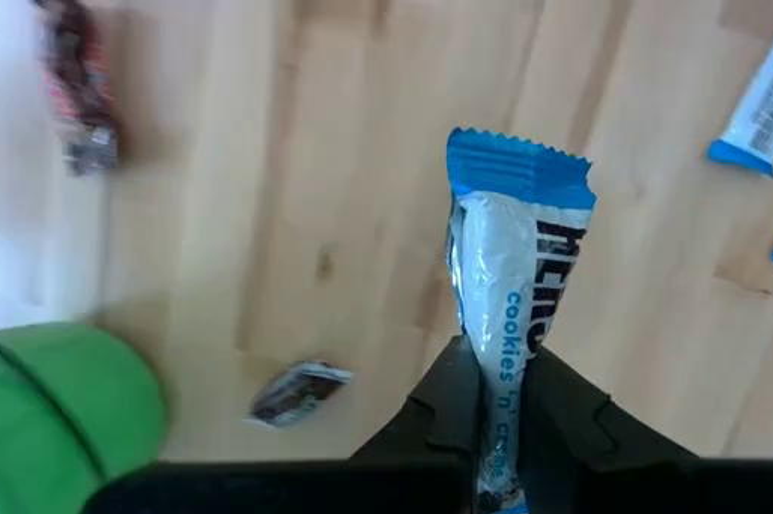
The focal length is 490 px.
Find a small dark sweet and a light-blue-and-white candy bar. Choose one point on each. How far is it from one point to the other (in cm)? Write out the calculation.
Small dark sweet: at (300, 393), depth ≈ 29.2 cm
Light-blue-and-white candy bar: at (515, 278), depth ≈ 9.0 cm
Gap across the image ≈ 12.4 cm
Depth gap = 29.2 − 9.0 = 20.2 cm
Distance = √(gap across the image² + depth gap²) = √(12.4² + 20.2²) = 23.7 cm
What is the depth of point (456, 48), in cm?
25.9
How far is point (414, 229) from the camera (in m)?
0.28
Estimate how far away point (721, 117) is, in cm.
25.2
